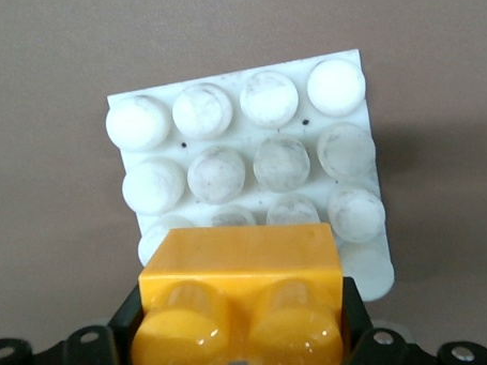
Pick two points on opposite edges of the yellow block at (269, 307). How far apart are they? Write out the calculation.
True span ≈ 6.0 cm
Opposite edges: (143, 307), (340, 307)
Apparent span = 340 - 143 = 197 px
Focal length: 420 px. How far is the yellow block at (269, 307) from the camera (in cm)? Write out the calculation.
Distance = focal length * true span / apparent span = 420 * 6.0 / 197 = 12.8 cm
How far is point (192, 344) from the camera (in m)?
0.11
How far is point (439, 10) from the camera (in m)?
0.20
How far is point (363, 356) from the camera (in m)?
0.10
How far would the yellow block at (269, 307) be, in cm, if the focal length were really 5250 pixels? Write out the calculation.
Distance = focal length * true span / apparent span = 5250 * 6.0 / 197 = 159.9 cm
